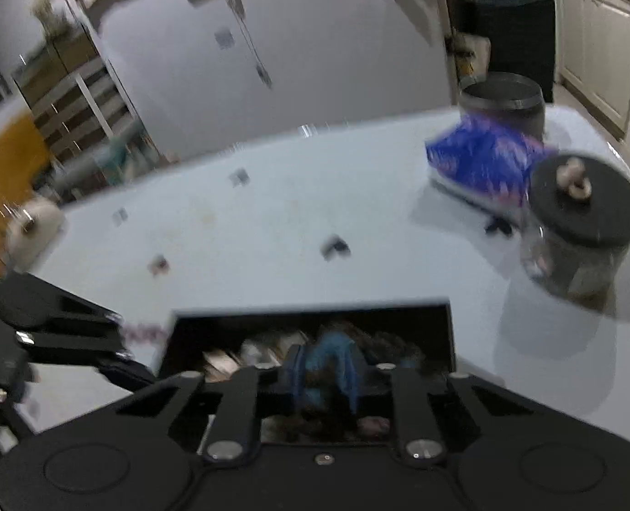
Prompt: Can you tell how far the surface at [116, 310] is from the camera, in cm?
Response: 38 centimetres.

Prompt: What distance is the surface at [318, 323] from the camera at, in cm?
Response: 22 centimetres.

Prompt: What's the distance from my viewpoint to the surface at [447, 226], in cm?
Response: 31 centimetres.

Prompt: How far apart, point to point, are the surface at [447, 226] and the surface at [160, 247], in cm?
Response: 37 centimetres.

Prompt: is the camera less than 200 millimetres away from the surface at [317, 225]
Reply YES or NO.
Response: NO.

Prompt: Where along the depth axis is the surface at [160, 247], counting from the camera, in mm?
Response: 439 millimetres.

